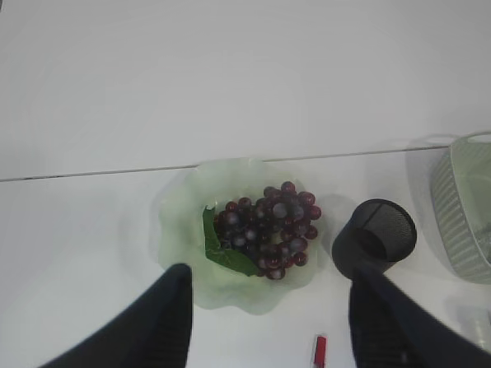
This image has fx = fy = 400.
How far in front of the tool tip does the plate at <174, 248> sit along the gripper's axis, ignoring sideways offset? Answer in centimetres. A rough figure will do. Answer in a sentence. Ignoring sideways offset, the plate at <174, 248> is ahead of the fingertips along the approach axis by 36 cm.
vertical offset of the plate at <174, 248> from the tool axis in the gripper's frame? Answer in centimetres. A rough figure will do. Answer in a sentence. The up/down offset of the plate at <174, 248> from the tool axis, in the gripper's own frame, is 19 cm down.
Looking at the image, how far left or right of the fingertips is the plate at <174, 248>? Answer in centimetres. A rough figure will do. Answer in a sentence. In the left-right direction, the plate at <174, 248> is displaced from the claw by 12 cm to the left.
